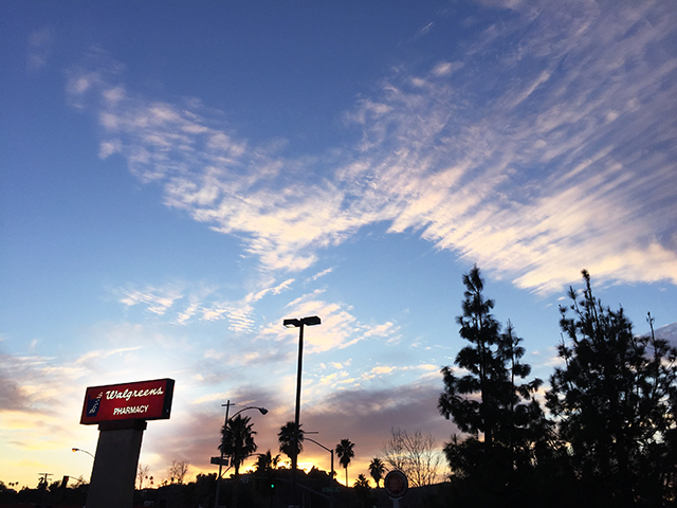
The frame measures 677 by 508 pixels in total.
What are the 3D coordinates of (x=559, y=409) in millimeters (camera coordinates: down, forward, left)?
(7597, 23016, -10812)

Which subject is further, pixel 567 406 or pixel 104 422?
pixel 104 422

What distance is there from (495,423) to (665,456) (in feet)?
22.0

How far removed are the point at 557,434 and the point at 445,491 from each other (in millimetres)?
6102

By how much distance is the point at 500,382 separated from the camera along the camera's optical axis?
23641 millimetres

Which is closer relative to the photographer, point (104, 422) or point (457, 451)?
point (457, 451)

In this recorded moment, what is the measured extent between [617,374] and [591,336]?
272 cm

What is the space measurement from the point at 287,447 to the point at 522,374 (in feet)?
200

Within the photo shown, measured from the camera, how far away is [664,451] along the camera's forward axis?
1936 cm

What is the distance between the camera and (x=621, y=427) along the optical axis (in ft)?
66.8

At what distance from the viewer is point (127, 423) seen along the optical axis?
4012 cm

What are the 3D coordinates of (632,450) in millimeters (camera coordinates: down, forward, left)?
(8359, 20000, -12504)

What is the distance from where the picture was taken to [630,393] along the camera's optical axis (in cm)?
2100

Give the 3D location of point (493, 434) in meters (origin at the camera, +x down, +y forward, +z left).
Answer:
(8.57, 22.31, -7.36)

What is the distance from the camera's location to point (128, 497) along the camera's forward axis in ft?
122

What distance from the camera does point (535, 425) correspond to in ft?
73.4

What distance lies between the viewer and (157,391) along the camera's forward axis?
41.0 metres

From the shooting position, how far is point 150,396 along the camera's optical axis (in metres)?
41.0

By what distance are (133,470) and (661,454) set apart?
122 ft

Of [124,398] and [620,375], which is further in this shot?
[124,398]

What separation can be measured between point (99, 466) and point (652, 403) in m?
39.4
